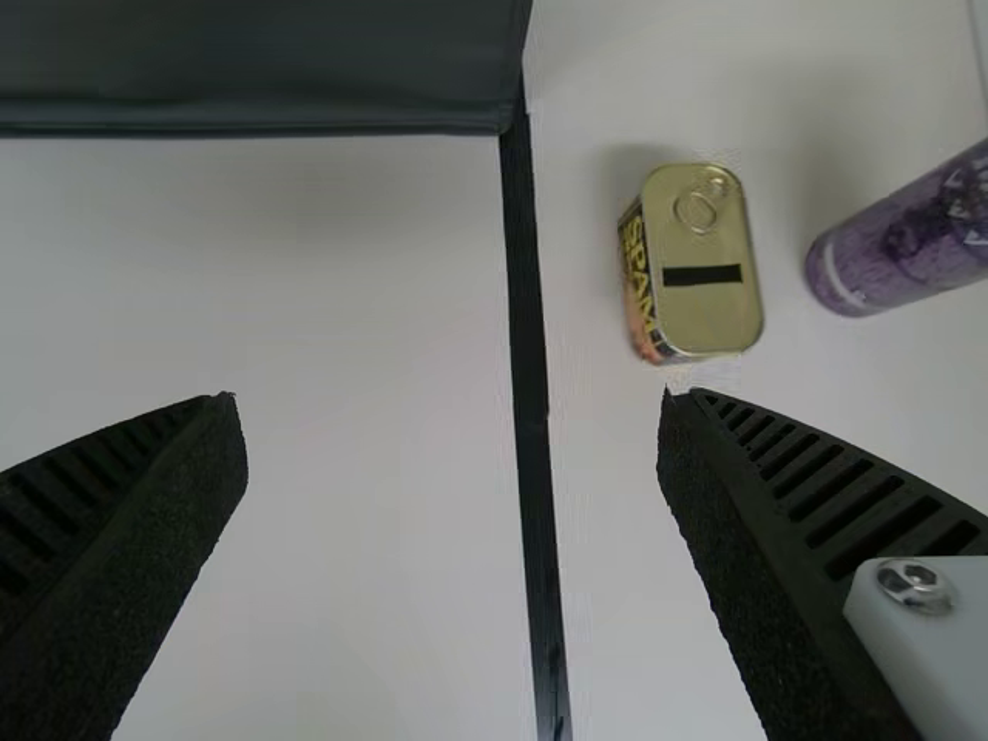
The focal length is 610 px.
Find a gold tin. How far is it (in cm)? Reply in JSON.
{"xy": [713, 278], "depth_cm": 30.8}
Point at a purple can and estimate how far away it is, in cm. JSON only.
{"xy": [896, 249], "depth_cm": 29.4}
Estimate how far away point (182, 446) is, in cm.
9.5
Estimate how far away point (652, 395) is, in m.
0.341
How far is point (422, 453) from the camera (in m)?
0.323
